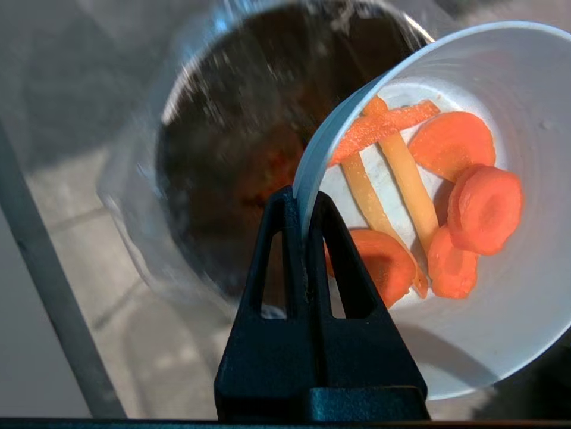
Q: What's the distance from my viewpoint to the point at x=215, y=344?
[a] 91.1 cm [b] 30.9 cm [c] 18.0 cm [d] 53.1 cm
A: d
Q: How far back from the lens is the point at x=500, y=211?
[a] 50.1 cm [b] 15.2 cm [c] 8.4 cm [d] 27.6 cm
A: b
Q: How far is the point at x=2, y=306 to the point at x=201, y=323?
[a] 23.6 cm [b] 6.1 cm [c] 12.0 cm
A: a
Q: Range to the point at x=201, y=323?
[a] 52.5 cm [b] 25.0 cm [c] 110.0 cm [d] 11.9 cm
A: a
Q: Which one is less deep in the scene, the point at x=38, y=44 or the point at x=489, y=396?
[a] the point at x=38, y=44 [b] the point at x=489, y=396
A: a
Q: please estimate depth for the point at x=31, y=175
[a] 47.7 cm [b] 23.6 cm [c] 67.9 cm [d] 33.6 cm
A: a
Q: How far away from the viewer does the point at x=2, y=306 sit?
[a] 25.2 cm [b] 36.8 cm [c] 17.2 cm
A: b
